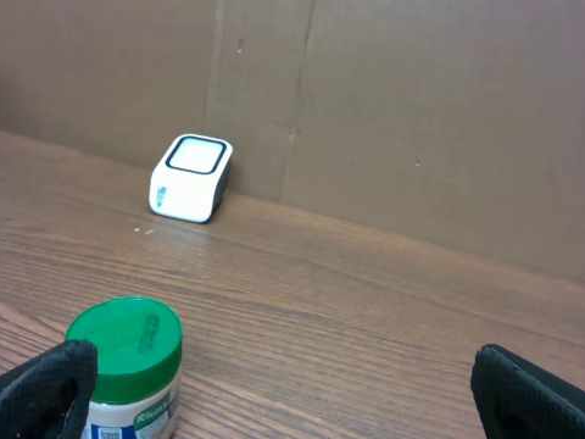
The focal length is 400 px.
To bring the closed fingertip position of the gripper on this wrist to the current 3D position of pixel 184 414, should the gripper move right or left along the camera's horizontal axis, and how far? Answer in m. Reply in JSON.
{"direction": "left", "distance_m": 0.076}

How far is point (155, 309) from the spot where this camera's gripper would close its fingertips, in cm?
18.3

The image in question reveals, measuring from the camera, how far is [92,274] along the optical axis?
1.327 ft

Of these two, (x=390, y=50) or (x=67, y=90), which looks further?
(x=67, y=90)

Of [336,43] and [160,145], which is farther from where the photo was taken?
[160,145]

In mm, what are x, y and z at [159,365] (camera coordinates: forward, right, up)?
(218, -74, -81)

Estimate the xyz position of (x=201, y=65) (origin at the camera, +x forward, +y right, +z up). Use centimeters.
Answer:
(61.7, -14.3, 24.3)

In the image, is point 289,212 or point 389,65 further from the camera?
point 289,212

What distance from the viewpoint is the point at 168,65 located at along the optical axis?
631mm

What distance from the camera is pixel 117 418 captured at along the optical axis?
21.6 cm

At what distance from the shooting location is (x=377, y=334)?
0.40 metres

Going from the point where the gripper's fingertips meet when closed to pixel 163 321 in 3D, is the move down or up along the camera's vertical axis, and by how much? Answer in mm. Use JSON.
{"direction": "down", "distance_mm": 29}

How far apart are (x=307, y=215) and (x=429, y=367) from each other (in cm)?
31.9

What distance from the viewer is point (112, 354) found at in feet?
0.71

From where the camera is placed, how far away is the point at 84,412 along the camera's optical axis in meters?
0.09

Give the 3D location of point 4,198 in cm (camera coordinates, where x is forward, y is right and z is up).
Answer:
(51.7, -38.5, 2.9)

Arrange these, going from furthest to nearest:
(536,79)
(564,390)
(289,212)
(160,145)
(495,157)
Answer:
1. (160,145)
2. (289,212)
3. (495,157)
4. (536,79)
5. (564,390)

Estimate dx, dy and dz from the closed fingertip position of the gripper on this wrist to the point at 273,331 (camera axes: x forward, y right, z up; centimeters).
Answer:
(28.4, -1.6, -7.2)

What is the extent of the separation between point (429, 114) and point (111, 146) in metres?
0.55

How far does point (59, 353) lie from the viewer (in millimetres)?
82

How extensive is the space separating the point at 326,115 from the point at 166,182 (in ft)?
0.83

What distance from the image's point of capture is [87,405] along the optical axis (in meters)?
0.09

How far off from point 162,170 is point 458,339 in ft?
1.36

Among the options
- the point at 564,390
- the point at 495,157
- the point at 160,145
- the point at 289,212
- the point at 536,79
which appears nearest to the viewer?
the point at 564,390

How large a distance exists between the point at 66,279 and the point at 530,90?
0.60 meters

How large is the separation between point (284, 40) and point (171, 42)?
0.612 feet

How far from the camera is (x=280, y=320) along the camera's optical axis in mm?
393
